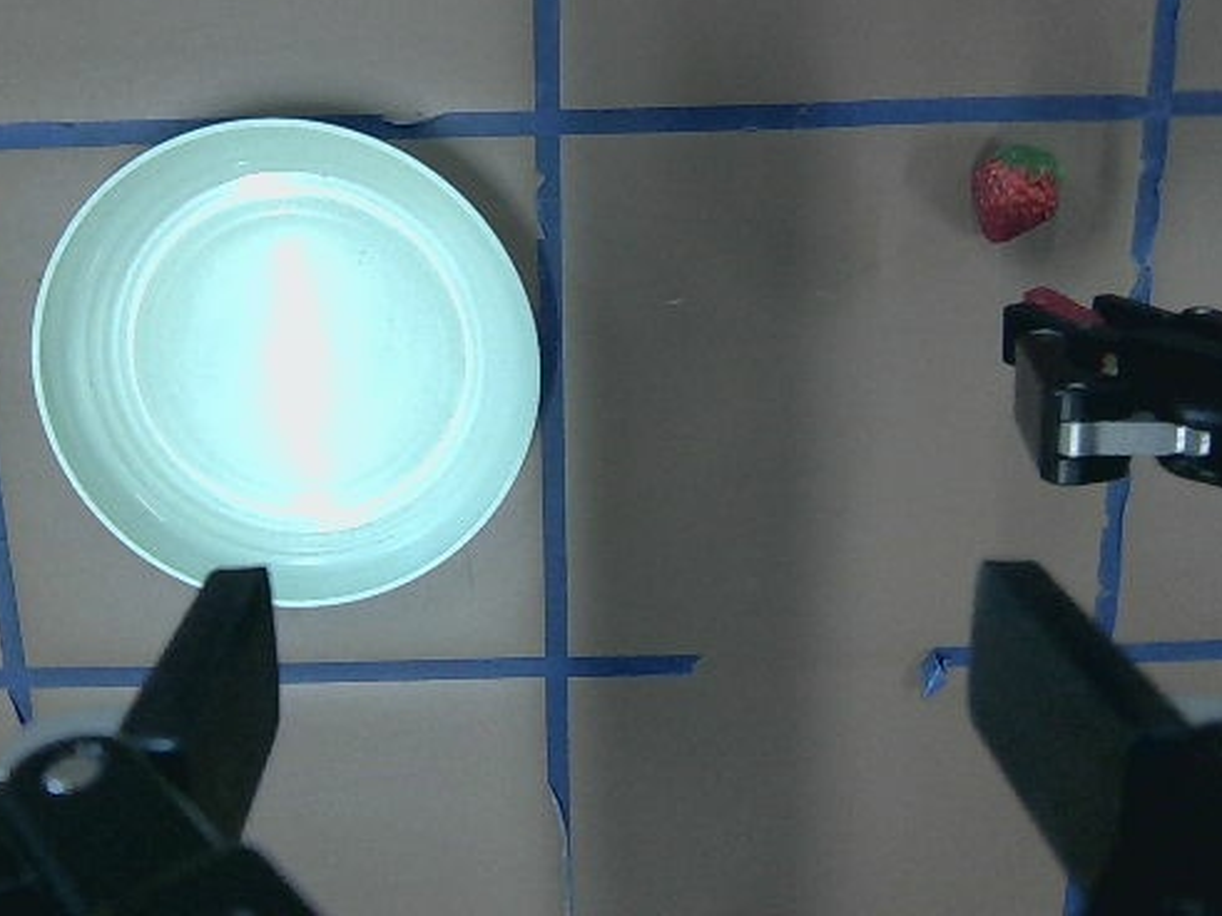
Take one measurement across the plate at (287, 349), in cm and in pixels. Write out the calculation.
True span ~ 19.7 cm
Opposite edges: (37, 300), (533, 420)
Span in the image = sqrt((533 - 37)**2 + (420 - 300)**2) = 510 px
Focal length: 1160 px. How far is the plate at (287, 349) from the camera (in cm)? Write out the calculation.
Depth = focal length * true span / span in the image = 1160 * 19.7 / 510 = 44.8 cm
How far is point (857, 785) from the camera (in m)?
0.52
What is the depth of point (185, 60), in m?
0.45
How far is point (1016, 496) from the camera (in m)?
0.49
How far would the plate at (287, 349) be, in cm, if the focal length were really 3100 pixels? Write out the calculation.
Depth = focal length * true span / span in the image = 3100 * 19.7 / 510 = 119.7 cm
